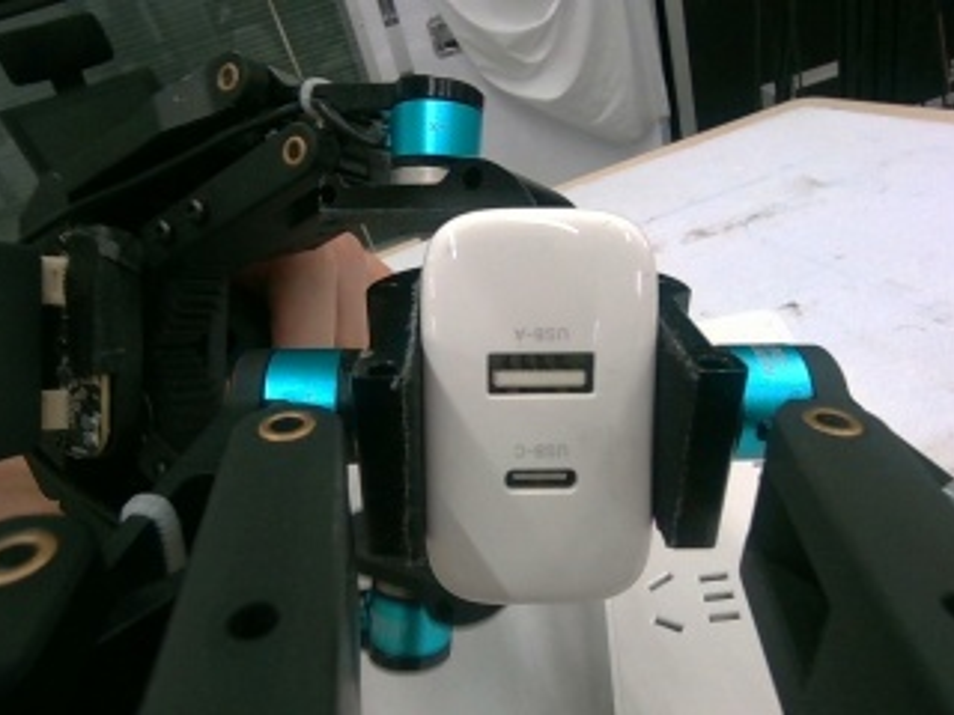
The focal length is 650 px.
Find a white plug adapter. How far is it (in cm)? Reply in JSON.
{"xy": [538, 305], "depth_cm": 8.8}
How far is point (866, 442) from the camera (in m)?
0.072
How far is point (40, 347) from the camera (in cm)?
13.3
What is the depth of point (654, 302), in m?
0.091
